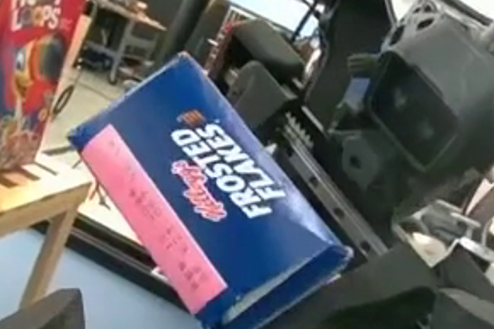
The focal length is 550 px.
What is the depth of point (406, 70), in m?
0.22
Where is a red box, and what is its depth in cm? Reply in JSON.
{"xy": [22, 5], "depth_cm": 27.5}
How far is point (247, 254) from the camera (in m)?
0.13
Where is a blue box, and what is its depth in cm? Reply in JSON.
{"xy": [246, 251], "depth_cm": 13.5}
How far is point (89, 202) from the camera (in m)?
0.79
